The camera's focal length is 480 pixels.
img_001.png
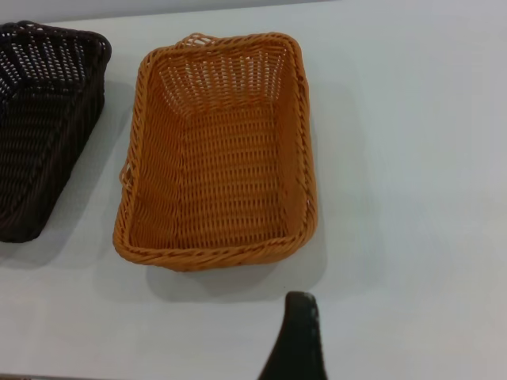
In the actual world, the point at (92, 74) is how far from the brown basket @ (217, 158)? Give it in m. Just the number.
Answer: 0.184
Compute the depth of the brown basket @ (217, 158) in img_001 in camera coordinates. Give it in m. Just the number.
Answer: 0.569
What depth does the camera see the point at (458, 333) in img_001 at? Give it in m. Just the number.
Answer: 0.442
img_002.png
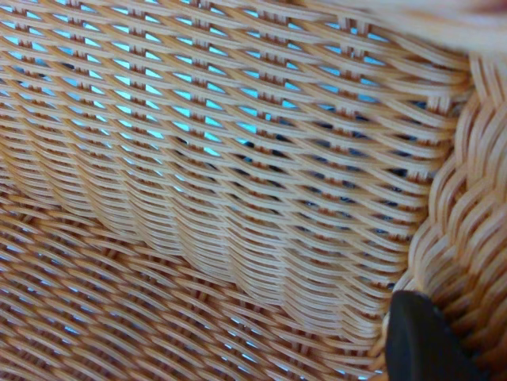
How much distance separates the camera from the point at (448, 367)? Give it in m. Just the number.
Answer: 0.089
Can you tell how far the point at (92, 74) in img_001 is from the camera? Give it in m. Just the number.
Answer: 0.585
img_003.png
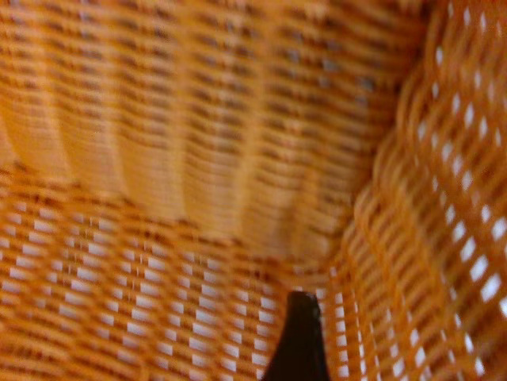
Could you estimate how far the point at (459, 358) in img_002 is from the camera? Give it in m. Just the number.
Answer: 0.092
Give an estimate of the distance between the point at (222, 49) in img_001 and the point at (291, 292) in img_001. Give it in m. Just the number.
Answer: 0.281
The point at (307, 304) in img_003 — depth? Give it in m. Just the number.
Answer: 0.114
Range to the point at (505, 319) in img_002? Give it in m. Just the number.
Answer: 0.106
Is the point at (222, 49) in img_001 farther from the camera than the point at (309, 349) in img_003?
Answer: yes
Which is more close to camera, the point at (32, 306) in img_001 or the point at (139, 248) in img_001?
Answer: point at (139, 248) in img_001
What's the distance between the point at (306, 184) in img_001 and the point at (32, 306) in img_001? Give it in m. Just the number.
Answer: 0.320
